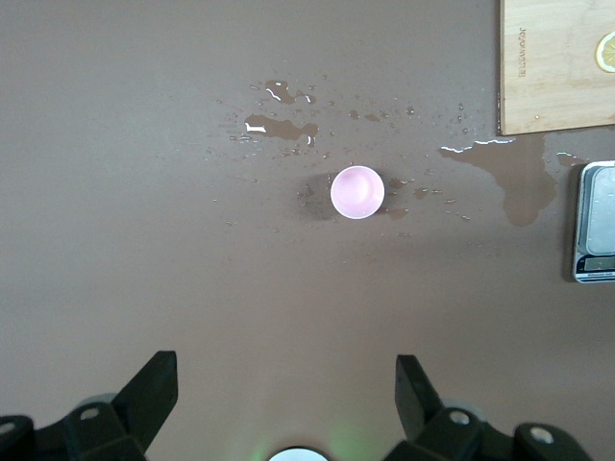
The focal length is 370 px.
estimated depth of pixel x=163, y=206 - 62.6 cm.
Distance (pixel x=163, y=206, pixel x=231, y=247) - 13.1 cm.
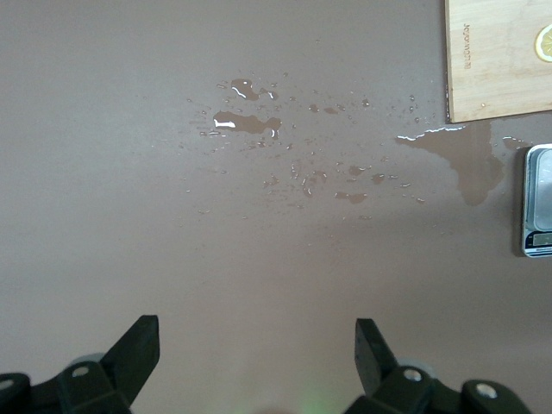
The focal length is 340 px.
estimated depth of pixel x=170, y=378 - 67.6 cm.
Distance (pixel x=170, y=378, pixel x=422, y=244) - 56.5 cm.
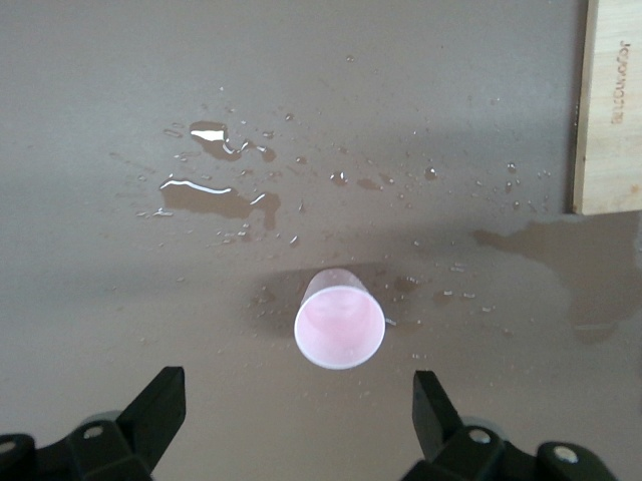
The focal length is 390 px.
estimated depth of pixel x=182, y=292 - 40.7 cm.
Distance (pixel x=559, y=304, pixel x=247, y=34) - 41.9 cm.
